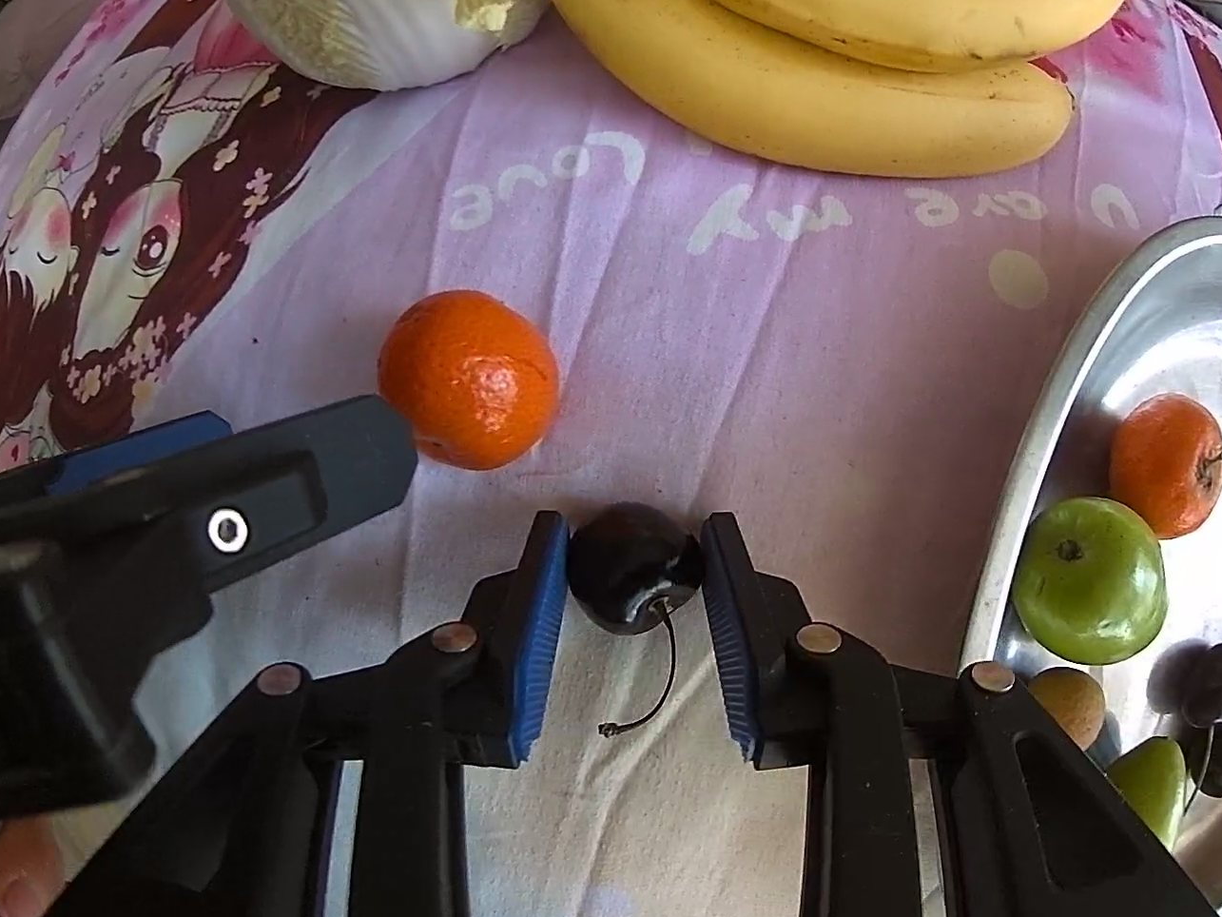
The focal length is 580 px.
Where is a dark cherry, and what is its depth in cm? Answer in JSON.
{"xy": [635, 579], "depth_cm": 10.7}
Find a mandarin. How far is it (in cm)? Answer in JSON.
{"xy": [469, 380], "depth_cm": 10.8}
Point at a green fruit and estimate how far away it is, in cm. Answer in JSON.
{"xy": [1089, 579], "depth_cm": 8.2}
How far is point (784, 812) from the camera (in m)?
0.104
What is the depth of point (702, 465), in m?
0.129
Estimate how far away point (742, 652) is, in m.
0.077
